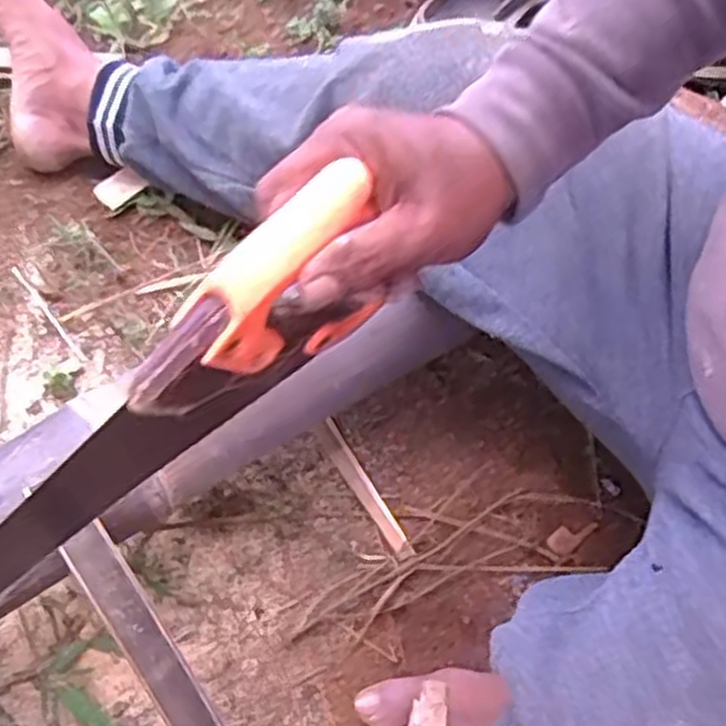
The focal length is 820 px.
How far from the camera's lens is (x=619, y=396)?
1.494ft

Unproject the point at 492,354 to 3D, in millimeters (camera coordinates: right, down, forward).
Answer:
(107, -4, 694)

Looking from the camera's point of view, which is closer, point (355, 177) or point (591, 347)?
point (355, 177)

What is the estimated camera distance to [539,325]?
50.7cm

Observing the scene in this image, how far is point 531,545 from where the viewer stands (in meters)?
0.606

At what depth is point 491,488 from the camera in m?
0.630

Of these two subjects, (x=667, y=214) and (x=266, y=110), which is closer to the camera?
(x=667, y=214)

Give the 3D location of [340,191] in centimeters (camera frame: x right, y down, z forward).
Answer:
(-1.0, -7.0, 35.5)

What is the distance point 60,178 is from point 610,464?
565 mm

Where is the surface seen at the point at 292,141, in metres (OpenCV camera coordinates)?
(-0.055, -0.165, 0.648)

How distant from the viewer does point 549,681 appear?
22.0cm

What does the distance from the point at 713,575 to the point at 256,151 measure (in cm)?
48.9

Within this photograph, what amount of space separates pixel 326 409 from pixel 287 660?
185 mm

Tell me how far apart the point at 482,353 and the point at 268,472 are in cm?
20.6

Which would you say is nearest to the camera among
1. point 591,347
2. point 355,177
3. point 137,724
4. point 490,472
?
point 355,177

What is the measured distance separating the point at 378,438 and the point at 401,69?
269mm

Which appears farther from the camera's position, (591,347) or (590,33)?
(591,347)

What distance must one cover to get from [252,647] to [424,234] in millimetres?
356

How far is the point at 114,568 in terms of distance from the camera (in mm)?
465

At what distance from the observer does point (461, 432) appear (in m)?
0.655

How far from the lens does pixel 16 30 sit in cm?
77.3

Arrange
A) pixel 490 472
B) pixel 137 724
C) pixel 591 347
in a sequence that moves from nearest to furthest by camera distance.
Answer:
pixel 591 347, pixel 137 724, pixel 490 472

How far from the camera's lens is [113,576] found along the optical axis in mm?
463
